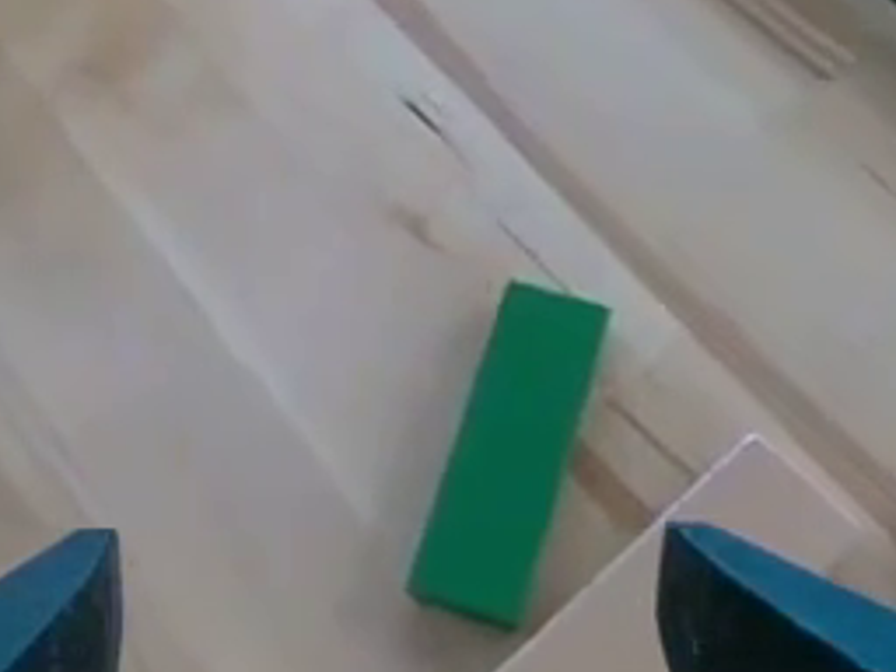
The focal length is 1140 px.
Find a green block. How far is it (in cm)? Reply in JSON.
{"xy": [502, 474], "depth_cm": 24.7}
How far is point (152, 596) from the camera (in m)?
0.266
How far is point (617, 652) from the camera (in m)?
0.230
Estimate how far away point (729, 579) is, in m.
0.092
